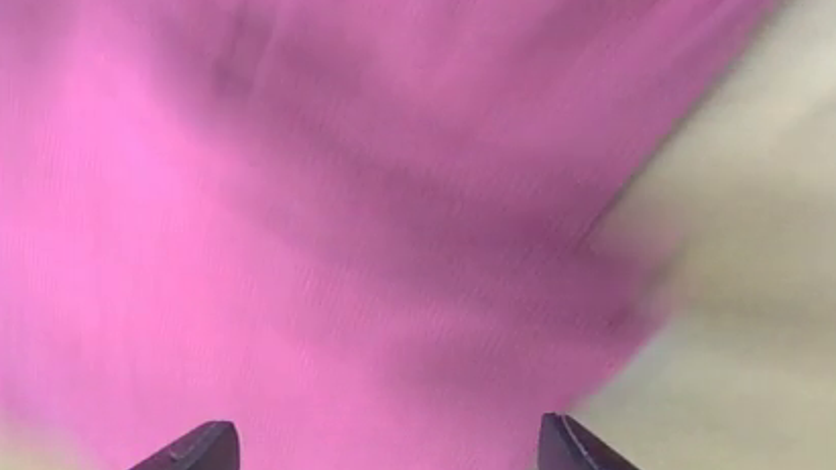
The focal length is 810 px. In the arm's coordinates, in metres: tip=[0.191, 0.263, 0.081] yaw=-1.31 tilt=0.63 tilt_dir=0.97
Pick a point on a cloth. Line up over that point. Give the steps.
Cloth: at (304, 110)
Spot straight below the gripper: (499, 325)
Error right in the image ≈ -0.051 m
Error up in the image ≈ 0.050 m
Image right, in the arm's axes = (cos(yaw), sin(yaw)) = (cos(-1.31), sin(-1.31)) = (0.258, -0.966)
Image up, in the arm's axes = (-sin(yaw), cos(yaw)) = (0.966, 0.258)
Move = error right × image right + error up × image up = -0.051 × (0.258, -0.966) + 0.050 × (0.966, 0.258) = (0.035, 0.062) m
Target = tip + move = (0.191, 0.263) + (0.035, 0.062) = (0.226, 0.325) m
Length of the move = √(0.035² + 0.062²) = 0.071 m
Lined up before the move (within 0.02 m)? 0.071 ≥ 0.02, so no
